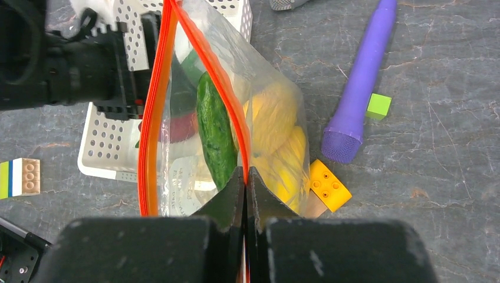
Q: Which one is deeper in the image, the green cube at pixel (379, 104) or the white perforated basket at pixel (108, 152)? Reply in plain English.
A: As for the white perforated basket at pixel (108, 152) and the green cube at pixel (379, 104), the farther away is the white perforated basket.
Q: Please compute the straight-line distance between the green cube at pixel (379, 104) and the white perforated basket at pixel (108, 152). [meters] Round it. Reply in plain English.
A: As the crow flies, the green cube at pixel (379, 104) to the white perforated basket at pixel (108, 152) is 0.39 meters.
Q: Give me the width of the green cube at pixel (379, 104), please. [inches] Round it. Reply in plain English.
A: The span of the green cube at pixel (379, 104) from edge to edge is 1 inch.
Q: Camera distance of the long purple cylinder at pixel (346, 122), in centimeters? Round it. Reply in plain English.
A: The z-distance from the camera to the long purple cylinder at pixel (346, 122) is 31 centimeters.
